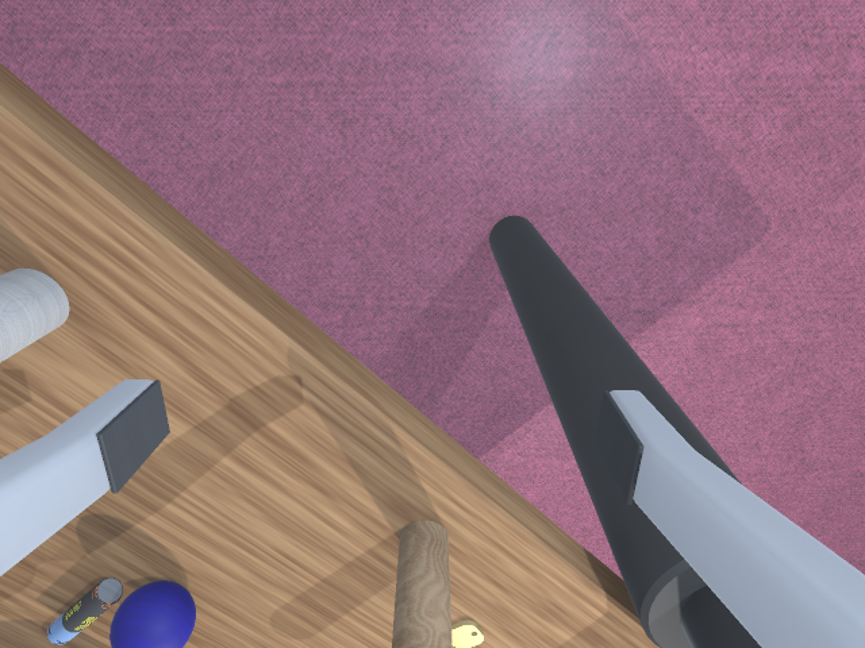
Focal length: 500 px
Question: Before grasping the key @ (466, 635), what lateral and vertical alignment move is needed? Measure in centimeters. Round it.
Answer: Slide 3 cm to the right and 22 cm down.

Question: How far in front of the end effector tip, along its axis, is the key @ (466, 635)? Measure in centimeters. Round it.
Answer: 12 cm along the approach axis.

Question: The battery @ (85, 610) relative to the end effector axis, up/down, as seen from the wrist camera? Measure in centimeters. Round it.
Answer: Move 19 cm down.

